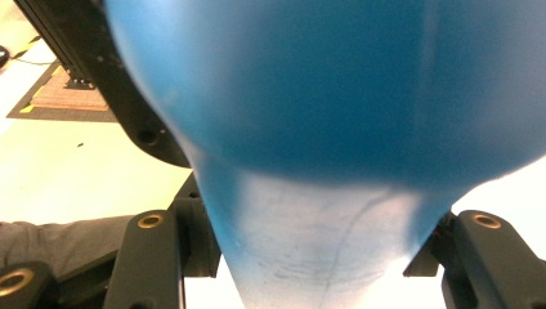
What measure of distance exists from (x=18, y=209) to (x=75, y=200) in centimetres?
20.6

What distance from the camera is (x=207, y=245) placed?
8.0 cm

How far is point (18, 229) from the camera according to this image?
40.1 cm

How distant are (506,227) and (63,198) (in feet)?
4.44

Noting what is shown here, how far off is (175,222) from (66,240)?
457mm

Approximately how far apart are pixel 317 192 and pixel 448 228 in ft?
0.18

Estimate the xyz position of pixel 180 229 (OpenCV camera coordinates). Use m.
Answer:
(-0.026, 0.021, 0.078)

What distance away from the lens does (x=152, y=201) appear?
3.531ft

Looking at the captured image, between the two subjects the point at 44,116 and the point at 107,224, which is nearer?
the point at 107,224

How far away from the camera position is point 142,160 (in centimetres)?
120.3

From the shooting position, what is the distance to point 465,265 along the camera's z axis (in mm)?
66

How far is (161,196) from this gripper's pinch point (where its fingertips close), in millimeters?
1084

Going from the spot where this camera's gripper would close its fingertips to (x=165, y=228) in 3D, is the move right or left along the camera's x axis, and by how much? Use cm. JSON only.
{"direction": "left", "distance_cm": 3.6}

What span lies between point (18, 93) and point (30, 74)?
0.546 ft

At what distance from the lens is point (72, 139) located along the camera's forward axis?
50.40 inches

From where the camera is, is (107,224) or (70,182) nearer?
(107,224)

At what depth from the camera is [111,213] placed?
3.436 feet

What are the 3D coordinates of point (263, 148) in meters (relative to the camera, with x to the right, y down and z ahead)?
(-0.001, -0.001, 0.042)

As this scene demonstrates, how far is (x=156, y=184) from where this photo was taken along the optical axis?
3.694 feet

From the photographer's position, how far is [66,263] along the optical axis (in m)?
0.40

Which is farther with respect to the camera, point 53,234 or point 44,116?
point 44,116

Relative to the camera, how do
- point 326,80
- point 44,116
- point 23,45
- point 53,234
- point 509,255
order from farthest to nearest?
point 23,45 → point 44,116 → point 53,234 → point 509,255 → point 326,80

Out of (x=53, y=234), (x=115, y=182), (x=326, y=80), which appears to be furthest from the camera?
(x=115, y=182)

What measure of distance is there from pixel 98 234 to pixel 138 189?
2.404 feet

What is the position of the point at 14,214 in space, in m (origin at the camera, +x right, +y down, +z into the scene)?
(-0.975, 0.228, 1.052)

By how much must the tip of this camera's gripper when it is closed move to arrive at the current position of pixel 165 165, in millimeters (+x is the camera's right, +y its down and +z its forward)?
(-462, 41, 1069)

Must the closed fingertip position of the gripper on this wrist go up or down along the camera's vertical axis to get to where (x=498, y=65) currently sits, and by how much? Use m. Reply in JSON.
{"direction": "up", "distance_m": 0.018}
